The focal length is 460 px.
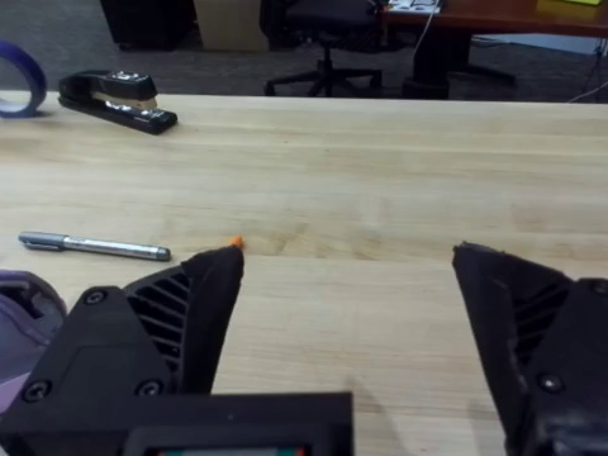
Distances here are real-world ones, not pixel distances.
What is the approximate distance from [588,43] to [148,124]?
3.268 metres

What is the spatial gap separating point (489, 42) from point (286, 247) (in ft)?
10.610

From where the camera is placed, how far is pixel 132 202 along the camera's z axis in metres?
0.485

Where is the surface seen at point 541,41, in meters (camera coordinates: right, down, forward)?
(1.614, -1.275, 3.003)

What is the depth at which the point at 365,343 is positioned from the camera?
335 mm

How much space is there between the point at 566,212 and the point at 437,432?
26.5cm

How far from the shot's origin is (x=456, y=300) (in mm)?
357

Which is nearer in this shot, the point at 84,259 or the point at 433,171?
the point at 84,259

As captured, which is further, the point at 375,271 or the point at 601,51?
the point at 601,51

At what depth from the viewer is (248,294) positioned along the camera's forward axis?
1.246 feet

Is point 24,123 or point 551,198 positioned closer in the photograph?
point 551,198

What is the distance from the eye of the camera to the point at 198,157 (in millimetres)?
541

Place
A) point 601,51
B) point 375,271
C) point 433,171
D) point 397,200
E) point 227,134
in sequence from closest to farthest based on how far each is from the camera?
point 375,271 < point 397,200 < point 433,171 < point 227,134 < point 601,51

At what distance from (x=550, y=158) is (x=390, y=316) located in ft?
0.960

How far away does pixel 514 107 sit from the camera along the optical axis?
595 millimetres

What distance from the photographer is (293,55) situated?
125.96 inches

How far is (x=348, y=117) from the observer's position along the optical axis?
0.597 meters

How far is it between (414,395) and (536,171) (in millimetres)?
306

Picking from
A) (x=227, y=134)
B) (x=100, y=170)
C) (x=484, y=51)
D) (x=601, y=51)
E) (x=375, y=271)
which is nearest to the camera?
(x=375, y=271)

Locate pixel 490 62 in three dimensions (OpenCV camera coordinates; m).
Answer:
(1.180, -1.047, 2.822)

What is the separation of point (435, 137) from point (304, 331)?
314 millimetres

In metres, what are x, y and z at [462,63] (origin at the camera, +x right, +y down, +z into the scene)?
(0.921, -0.953, 2.603)

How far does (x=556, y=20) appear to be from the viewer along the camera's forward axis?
1.209 meters
